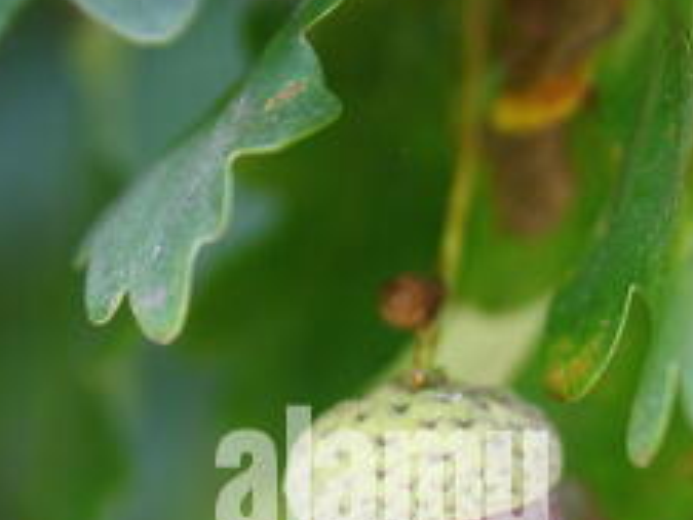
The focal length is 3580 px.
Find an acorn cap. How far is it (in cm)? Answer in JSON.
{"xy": [420, 460], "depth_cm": 23.4}
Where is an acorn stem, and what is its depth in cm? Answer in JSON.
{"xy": [469, 96], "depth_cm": 25.8}
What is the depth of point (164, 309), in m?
0.216
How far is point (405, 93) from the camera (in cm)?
26.5
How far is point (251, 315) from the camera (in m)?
0.277
